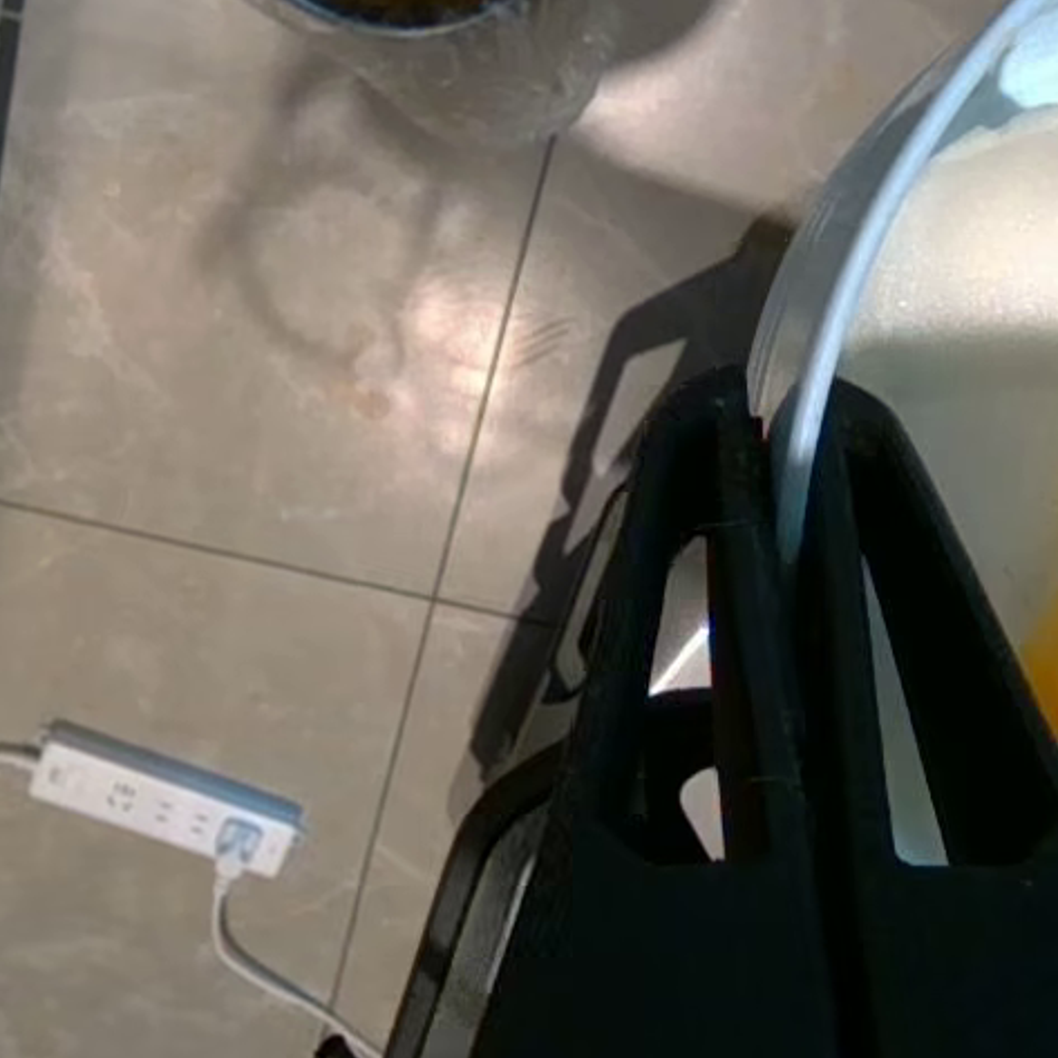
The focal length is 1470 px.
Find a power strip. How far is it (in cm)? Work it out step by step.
Position in the image: (101, 779)
Opposite edges: (41, 756), (291, 843)
Size in the image = sqrt((291 - 41)^2 + (843 - 756)^2) = 265 px
Actual size ≈ 21.2 cm
Depth = focal length * actual size / size in the image = 1470 * 21.2 / 265 = 117.6 cm
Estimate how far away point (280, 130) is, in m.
1.046
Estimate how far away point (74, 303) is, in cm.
107.8
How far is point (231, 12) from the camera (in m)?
1.015
